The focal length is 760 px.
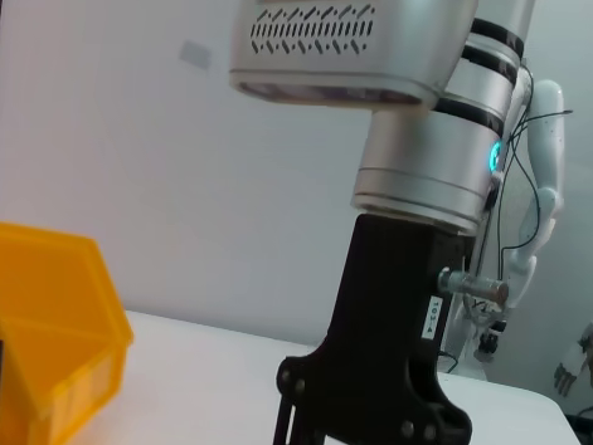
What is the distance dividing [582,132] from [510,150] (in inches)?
21.97

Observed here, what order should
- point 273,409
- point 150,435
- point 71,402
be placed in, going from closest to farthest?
1. point 71,402
2. point 150,435
3. point 273,409

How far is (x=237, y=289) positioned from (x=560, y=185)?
5.588ft

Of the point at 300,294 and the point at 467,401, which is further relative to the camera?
the point at 300,294

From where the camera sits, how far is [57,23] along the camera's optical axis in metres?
0.760

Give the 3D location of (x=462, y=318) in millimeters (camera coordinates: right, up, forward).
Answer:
(529, -307, 2425)

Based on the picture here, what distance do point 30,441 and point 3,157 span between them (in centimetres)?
47.3

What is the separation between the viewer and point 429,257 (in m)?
0.281

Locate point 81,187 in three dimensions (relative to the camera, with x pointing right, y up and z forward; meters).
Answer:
(-0.215, 0.034, 0.779)

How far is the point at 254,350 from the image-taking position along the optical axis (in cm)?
71.3

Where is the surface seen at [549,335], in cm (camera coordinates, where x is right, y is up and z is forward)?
(94.0, -42.0, 282.9)

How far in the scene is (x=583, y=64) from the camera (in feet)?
8.817

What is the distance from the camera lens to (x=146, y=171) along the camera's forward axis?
77.0 cm

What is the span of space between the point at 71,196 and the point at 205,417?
0.331m

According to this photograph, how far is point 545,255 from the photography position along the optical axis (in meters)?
2.797

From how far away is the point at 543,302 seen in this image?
2821 millimetres

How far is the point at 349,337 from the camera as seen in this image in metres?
0.293

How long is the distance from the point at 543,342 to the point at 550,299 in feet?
0.540

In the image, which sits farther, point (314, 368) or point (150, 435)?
point (150, 435)

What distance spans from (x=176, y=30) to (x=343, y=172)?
0.210 m

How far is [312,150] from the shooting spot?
75.3cm

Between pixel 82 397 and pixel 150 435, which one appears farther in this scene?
pixel 150 435

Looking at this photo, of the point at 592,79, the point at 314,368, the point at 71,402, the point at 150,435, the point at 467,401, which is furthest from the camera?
the point at 592,79
